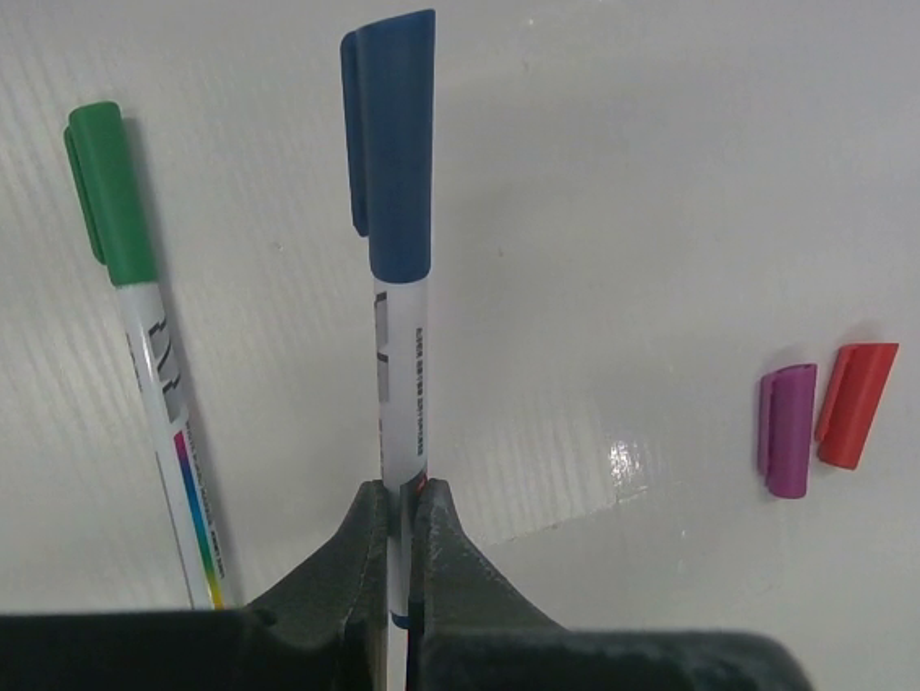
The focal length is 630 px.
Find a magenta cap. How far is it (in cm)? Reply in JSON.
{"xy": [785, 433], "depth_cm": 19.3}
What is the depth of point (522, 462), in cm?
18.7
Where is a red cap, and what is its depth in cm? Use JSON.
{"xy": [855, 404], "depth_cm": 19.5}
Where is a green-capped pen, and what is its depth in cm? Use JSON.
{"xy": [145, 342], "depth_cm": 15.6}
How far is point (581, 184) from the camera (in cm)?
17.6
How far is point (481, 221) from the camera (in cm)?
17.3
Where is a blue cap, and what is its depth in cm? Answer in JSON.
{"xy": [397, 147], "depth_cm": 9.6}
